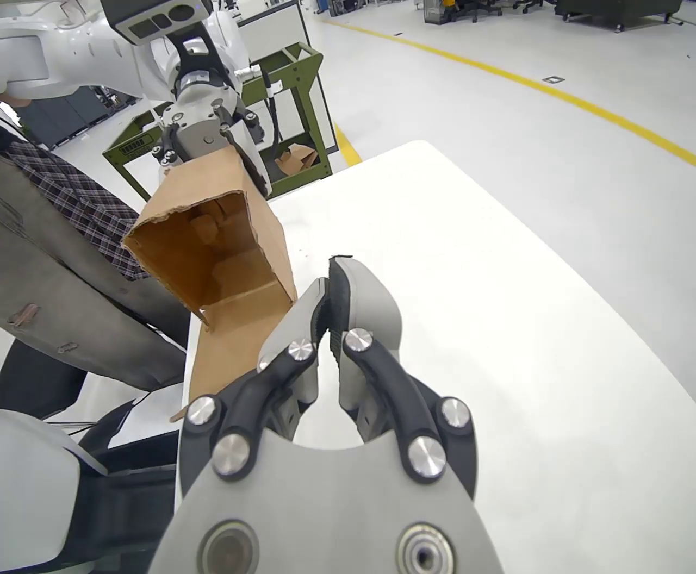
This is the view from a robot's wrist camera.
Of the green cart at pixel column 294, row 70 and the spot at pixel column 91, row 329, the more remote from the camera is the green cart at pixel column 294, row 70.
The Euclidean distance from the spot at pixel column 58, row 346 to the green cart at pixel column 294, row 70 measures 88.3 centimetres.
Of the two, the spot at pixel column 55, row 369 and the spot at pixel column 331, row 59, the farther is the spot at pixel column 331, row 59.
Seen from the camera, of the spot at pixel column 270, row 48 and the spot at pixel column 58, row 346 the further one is the spot at pixel column 270, row 48.
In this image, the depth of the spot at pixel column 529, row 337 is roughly 29.9 centimetres.
